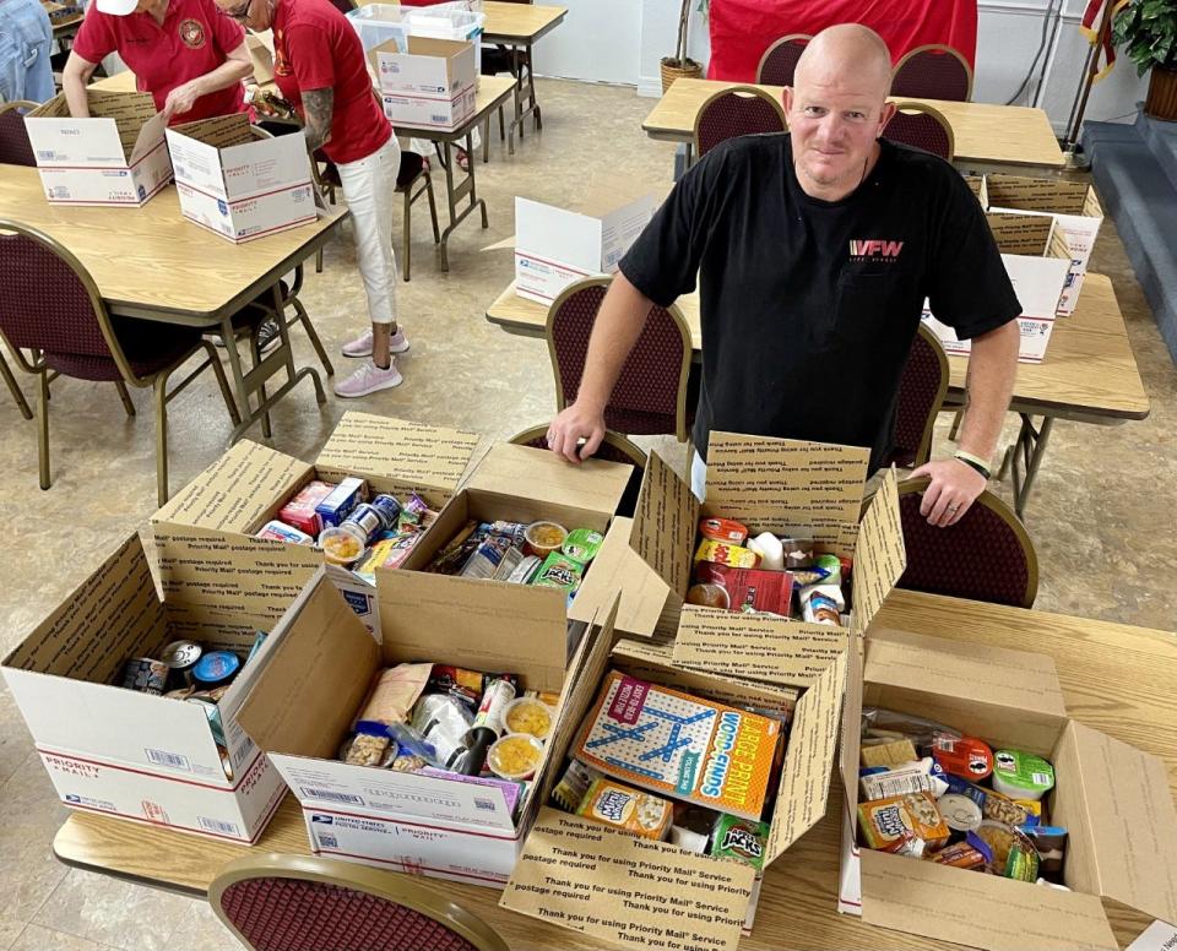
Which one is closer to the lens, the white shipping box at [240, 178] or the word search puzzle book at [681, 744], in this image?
word search puzzle book
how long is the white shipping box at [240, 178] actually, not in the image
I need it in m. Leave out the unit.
0.35
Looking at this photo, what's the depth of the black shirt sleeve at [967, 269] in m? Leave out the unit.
1.92
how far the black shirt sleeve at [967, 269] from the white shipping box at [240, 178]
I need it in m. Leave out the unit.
1.64
